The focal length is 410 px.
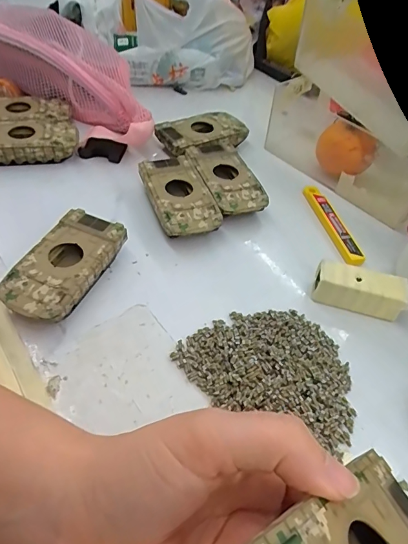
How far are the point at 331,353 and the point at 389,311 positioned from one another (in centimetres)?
5.9

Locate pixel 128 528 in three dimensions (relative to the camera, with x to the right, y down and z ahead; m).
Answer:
(-0.026, 0.088, 0.140)

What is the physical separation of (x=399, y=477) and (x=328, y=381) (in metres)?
0.065

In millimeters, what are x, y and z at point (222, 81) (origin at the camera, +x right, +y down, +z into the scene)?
(24, -252, 539)

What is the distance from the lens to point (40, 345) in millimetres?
272

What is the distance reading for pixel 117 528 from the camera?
5.48 inches

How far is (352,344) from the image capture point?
0.295 meters

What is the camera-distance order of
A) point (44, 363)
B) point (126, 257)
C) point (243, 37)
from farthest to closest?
point (243, 37), point (126, 257), point (44, 363)

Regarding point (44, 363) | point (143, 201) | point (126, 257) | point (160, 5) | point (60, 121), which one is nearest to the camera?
point (44, 363)

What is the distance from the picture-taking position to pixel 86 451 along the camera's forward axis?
15.9 centimetres

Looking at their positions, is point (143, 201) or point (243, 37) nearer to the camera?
point (143, 201)

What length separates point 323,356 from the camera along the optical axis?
28.2cm

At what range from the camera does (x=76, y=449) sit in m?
0.161

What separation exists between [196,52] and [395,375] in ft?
1.428

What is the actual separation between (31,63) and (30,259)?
26.8cm

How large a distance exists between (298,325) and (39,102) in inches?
13.98

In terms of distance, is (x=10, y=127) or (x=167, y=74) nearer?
(x=10, y=127)

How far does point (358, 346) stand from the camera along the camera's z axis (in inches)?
11.57

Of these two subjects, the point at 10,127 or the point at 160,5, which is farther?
the point at 160,5

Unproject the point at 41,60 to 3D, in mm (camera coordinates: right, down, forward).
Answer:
(-172, -225, 432)

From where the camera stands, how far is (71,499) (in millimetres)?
147

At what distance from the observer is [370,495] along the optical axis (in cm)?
15.0

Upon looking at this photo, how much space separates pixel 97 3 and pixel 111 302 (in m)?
0.560
